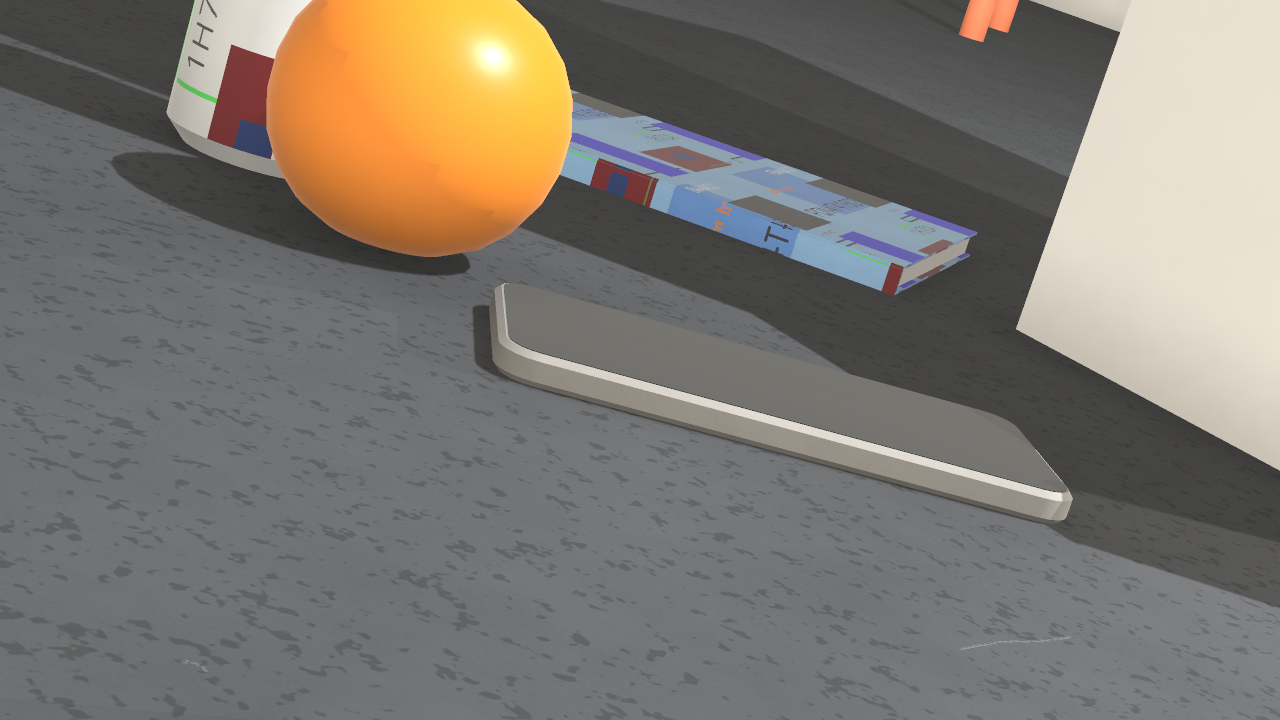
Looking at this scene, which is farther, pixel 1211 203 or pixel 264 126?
pixel 1211 203

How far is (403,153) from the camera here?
0.573 meters

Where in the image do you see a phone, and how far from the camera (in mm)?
(770, 402), 542 mm

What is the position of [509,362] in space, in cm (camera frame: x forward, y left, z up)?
(52.3, 3.0, -0.1)

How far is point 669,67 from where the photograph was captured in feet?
4.154

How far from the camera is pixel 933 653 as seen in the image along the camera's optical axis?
1.396ft

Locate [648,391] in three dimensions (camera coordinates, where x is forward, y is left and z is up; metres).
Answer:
(0.525, -0.002, -0.007)

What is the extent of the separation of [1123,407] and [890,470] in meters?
0.201

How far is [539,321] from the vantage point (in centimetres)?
55.1

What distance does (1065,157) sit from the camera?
4.780ft

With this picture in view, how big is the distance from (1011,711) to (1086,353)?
14.55 inches

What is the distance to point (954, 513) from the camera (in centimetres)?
52.7

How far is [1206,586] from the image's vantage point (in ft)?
1.746

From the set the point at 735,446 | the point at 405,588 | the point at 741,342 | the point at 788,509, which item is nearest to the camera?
the point at 405,588

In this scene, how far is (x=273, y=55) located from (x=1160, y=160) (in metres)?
0.295

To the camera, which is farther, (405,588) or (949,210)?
(949,210)

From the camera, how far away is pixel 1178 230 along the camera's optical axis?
73.4cm

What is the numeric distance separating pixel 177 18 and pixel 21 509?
1.868 feet
